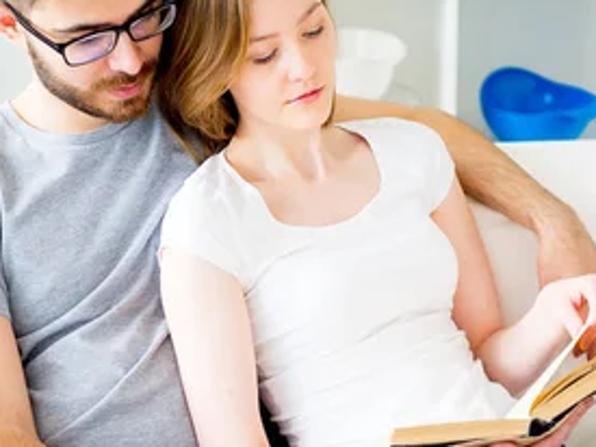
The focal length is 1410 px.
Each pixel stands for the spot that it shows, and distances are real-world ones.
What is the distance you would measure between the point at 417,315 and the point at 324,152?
0.70 ft

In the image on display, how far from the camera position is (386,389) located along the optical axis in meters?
1.48

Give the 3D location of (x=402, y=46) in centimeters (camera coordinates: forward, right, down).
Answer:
(305, 22, -38)

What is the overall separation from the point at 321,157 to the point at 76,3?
320 millimetres

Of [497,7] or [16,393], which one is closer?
[16,393]

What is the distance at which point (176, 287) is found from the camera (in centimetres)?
144

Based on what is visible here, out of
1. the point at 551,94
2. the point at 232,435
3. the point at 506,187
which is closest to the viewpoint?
the point at 232,435

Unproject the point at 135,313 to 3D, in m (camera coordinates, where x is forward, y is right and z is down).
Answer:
(1.55, -0.18, 0.10)

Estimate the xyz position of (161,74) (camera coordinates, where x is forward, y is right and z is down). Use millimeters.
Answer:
(1595, -154, -167)

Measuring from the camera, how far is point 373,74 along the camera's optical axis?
2942 millimetres

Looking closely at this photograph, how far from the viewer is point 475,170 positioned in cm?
176

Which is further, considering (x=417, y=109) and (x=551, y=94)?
(x=551, y=94)

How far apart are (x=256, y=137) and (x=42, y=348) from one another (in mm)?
330

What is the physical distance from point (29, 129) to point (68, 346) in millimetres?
254

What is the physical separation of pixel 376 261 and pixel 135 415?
31 centimetres

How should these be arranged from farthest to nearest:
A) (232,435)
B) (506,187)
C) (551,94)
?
1. (551,94)
2. (506,187)
3. (232,435)

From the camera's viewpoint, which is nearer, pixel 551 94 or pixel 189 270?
pixel 189 270

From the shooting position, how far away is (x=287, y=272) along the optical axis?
1.49 m

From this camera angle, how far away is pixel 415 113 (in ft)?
5.98

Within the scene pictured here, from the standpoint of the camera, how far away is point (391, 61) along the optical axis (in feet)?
9.81

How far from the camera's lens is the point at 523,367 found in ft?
5.14

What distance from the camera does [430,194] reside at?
5.31 feet

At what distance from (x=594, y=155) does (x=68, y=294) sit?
0.73 meters
